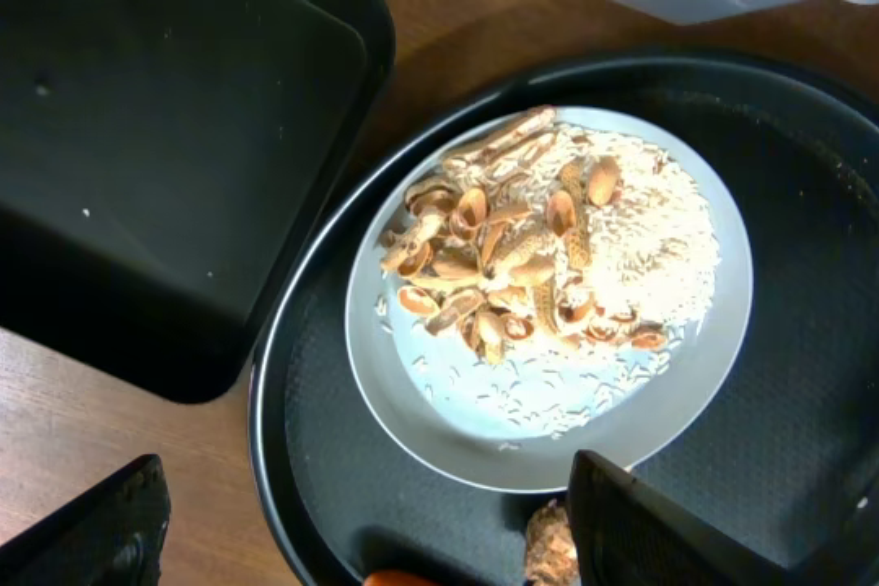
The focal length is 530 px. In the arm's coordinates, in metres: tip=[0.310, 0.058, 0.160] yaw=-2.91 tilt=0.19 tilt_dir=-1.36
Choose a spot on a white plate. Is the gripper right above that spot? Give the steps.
White plate: at (463, 414)
Going straight down, the gripper lands at: (370, 278)
Offset right in the picture ~ 0.050 m
Offset up in the picture ~ -0.077 m
Picture right, in the arm's axes = (cos(yaw), sin(yaw)) = (cos(-2.91), sin(-2.91)) = (-0.973, -0.230)
Picture up, in the arm's axes = (-sin(yaw), cos(yaw)) = (0.230, -0.973)
Move = offset right * picture right + offset up * picture up = 0.050 * (-0.973, -0.230) + (-0.077) * (0.230, -0.973) = (-0.066, 0.063) m
Goal = tip + move = (0.310, 0.058) + (-0.066, 0.063) = (0.244, 0.121) m
Distance to move = sqrt((-0.066)**2 + 0.063**2) = 0.091 m
Lined up (within 0.02 m)? 0.091 >= 0.02, so no
